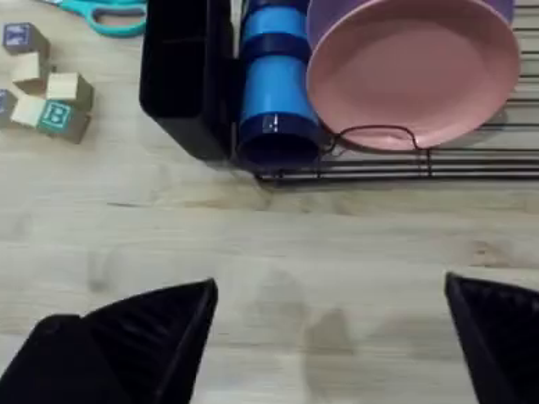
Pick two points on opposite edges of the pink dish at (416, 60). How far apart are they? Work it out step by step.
True span ≈ 17.4 cm
Opposite edges: (307, 74), (518, 74)
Span in the image = 518 - 307 = 211 px
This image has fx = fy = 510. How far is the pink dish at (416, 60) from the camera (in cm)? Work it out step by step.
Depth = focal length * true span / span in the image = 510 * 17.4 / 211 = 42.1 cm
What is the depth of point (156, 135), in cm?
53.5
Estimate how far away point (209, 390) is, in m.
0.475
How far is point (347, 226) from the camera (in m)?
0.506
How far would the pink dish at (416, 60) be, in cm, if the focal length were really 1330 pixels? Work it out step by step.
Depth = focal length * true span / span in the image = 1330 * 17.4 / 211 = 109.7 cm
